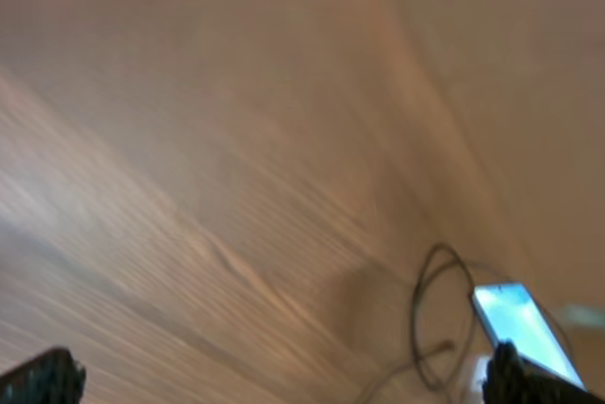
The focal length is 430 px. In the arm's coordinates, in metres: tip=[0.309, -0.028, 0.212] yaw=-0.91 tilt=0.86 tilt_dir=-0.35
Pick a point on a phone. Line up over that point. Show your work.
Phone: pixel (504, 303)
Going straight down, the gripper lands at: (21, 261)
Offset right in the picture: about 0.325 m
Offset up in the picture: about -0.048 m
Picture right, in the arm's axes = (cos(yaw), sin(yaw)) = (cos(-0.91), sin(-0.91)) = (0.614, -0.790)
Picture up, in the arm's axes = (-sin(yaw), cos(yaw)) = (0.790, 0.614)
Move = offset right * picture right + offset up * picture up = 0.325 * (0.614, -0.790) + (-0.048) * (0.790, 0.614) = (0.162, -0.286) m
Target = tip + move = (0.309, -0.028) + (0.162, -0.286) = (0.471, -0.314) m
Length of the move = sqrt(0.162^2 + (-0.286)^2) = 0.329 m
Lined up already (within 0.02 m)? 0.329 >= 0.02, so no
